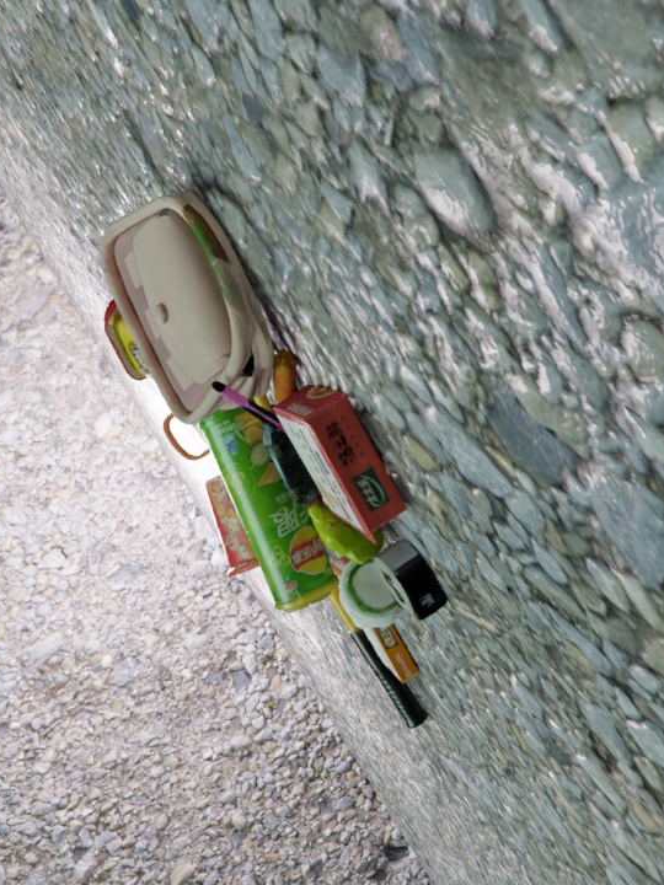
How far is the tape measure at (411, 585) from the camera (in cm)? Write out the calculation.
Opposite edges: (389, 543), (434, 613)
True size ≈ 7.4 cm
Size in pixels = √((434 - 389)² + (613 - 543)²) = 83 px
Focal length ≈ 1130 px
Distance = focal length × true size / size in pixels = 1130 × 7.4 / 83 = 100.7 cm
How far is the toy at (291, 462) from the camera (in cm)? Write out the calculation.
Opposite edges: (270, 431), (311, 502)
True size ≈ 8.4 cm
Size in pixels = √((311 - 270)² + (502 - 431)²) = 82 px
Distance = focal length × true size / size in pixels = 1130 × 8.4 / 82 = 115.8 cm
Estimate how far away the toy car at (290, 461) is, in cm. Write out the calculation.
Opposite edges: (266, 424), (310, 504)
True size ≈ 8.7 cm
Size in pixels = √((310 - 266)² + (504 - 424)²) = 91 px
Distance = focal length × true size / size in pixels = 1130 × 8.7 / 91 = 108.0 cm
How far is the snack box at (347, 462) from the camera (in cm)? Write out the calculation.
Opposite edges: (300, 387), (380, 529)
True size ≈ 13.5 cm
Size in pixels = √((380 - 300)² + (529 - 387)²) = 163 px
Distance = focal length × true size / size in pixels = 1130 × 13.5 / 163 = 93.6 cm
